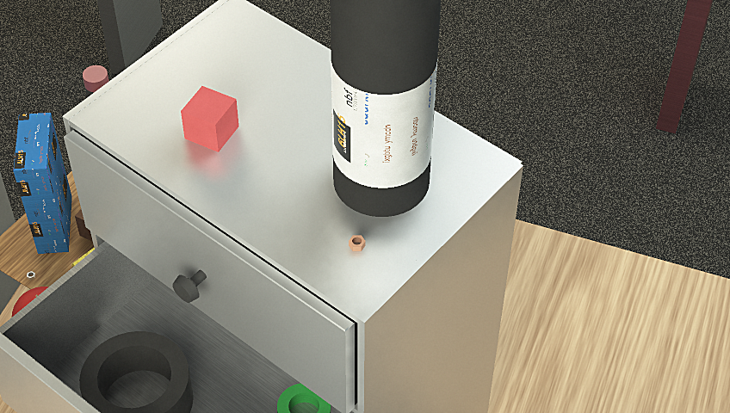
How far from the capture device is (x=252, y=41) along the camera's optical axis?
1.342 metres

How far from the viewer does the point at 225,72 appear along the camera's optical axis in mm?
1314

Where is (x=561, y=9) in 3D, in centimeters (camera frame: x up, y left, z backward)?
(48.1, -48.1, -328.2)

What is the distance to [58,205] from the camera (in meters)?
1.694

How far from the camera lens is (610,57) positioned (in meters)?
3.177

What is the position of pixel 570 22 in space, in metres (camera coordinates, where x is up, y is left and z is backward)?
(0.445, -0.498, -3.253)

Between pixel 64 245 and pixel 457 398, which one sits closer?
pixel 457 398

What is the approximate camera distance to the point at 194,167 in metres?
1.235

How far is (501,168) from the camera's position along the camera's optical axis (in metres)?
1.236

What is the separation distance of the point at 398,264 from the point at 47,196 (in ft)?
2.143

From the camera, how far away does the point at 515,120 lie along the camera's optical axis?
3.044 m

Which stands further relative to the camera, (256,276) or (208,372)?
(208,372)

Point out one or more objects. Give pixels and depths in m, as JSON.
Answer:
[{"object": "box", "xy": [43, 182], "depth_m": 1.639}]

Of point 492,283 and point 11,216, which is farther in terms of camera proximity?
point 11,216

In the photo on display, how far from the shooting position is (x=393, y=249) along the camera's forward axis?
117.5cm

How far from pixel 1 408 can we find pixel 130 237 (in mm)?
405

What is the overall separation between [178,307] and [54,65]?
1789 mm

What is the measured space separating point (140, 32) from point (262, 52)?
1858mm
